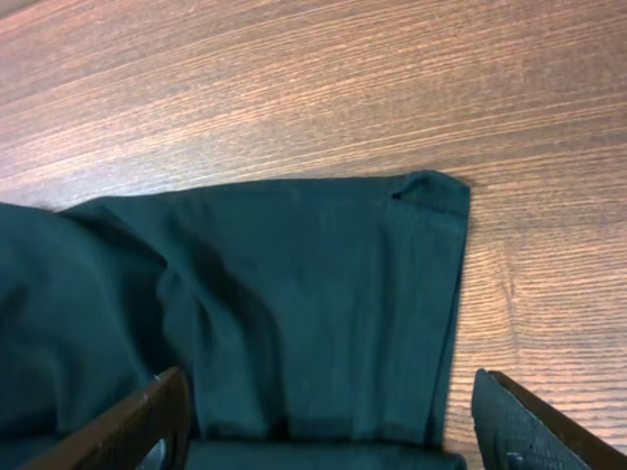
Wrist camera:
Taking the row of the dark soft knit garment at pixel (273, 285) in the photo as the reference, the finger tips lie below it.
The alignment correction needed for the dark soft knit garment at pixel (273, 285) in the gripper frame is 4.2 cm to the left and 6.4 cm down.
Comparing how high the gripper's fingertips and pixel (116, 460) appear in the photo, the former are higher.
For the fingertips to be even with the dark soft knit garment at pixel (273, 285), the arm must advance 14.9 cm.
